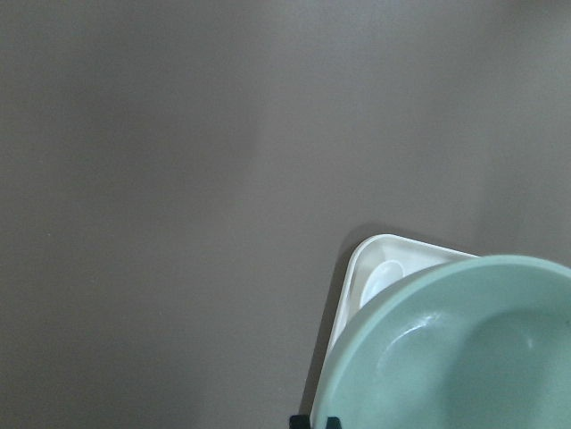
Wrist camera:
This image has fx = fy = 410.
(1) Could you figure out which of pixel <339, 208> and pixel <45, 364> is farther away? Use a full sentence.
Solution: Of pixel <339, 208> and pixel <45, 364>, the one sitting further away is pixel <339, 208>.
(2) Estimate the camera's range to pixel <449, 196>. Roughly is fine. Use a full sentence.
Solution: The camera is separated from pixel <449, 196> by 16 in.
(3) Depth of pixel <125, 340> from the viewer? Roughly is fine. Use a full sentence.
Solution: The depth of pixel <125, 340> is 12 in.
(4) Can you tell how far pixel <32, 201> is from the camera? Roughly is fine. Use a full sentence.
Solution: The camera is separated from pixel <32, 201> by 11 in.
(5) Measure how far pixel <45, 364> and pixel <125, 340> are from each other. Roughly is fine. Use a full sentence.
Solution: The straight-line distance between pixel <45, 364> and pixel <125, 340> is 2 in.
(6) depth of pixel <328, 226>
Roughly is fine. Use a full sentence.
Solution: Relative to the camera, pixel <328, 226> sits at a depth of 14 in.
